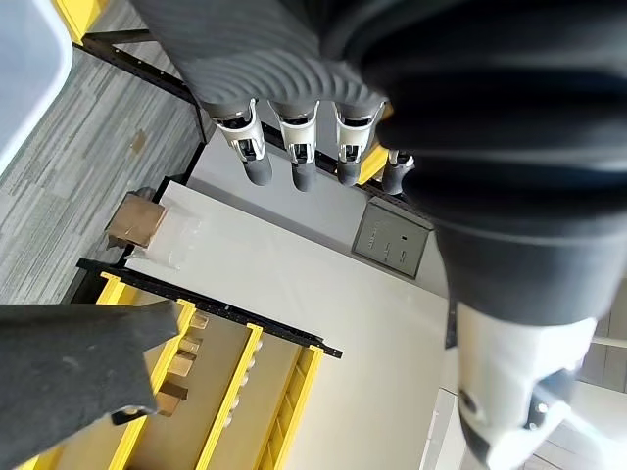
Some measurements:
(1) Is the gap between the camera and the spot at (388, 406) smaller than 3 meters?
Solution: Yes
(2) Is the gap between the camera and the spot at (77, 286) smaller than 0.65 meters?
Solution: No
(3) Is the gap between the camera and the spot at (256, 337) smaller than 0.8 meters?
Solution: No
(4) Is the gap between the camera and the spot at (391, 70) smaller than 0.03 meters?
Solution: No
(5) Is the gap between the camera and the spot at (164, 274) smaller than 2 meters?
Solution: Yes
(6) Is the gap between the camera and the spot at (72, 333) smaller than 0.06 meters?
Solution: No
